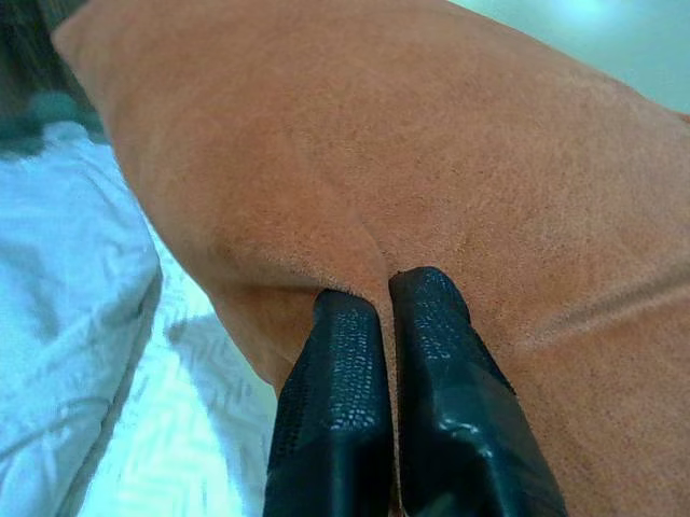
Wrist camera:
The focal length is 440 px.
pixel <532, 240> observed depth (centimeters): 11.3
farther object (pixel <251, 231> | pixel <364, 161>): pixel <364, 161>
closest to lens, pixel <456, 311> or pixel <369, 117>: pixel <456, 311>
